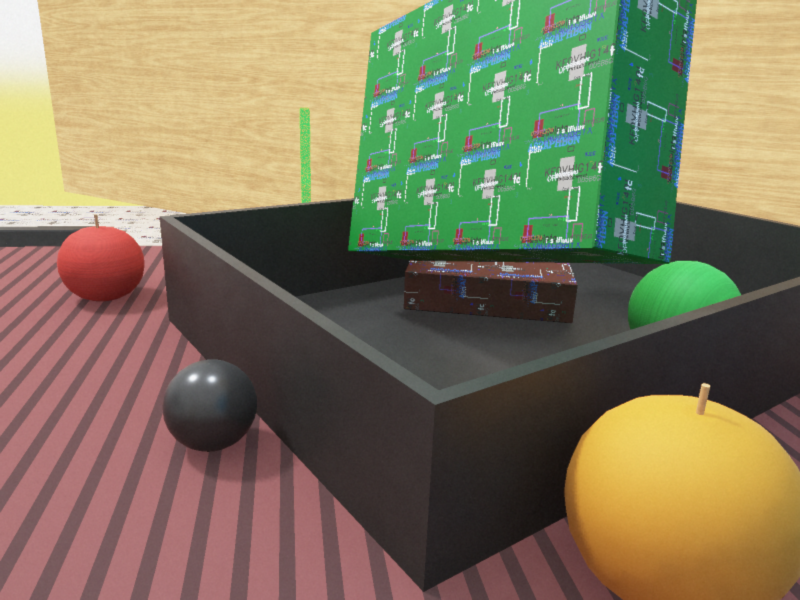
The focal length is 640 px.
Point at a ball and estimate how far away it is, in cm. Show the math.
Pixel: (209, 405)
Endpoints: (176, 439), (242, 372)
Apparent size = √((242 − 176)² + (439 − 372)²) = 94 px
Physical size ≈ 4.1 cm
Distance from the camera = focal length × physical size ÷ apparent size = 640 × 4.1 ÷ 94 = 27.9 cm
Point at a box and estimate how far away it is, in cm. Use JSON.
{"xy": [524, 131], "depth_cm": 32.7}
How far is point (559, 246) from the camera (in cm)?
30.2
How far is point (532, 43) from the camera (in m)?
0.328
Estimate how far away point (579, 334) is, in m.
0.449
